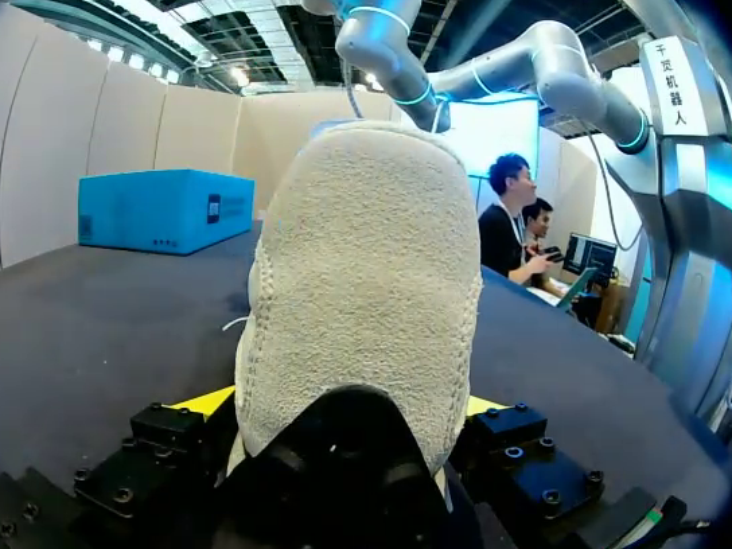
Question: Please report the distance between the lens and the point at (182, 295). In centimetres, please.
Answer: 24.8 cm

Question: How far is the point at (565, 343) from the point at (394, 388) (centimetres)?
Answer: 32.0 cm

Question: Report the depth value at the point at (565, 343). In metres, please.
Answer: 0.275 m

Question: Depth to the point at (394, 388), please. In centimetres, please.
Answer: 6.7 cm

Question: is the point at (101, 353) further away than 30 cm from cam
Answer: no

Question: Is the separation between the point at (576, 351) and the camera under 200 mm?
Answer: no

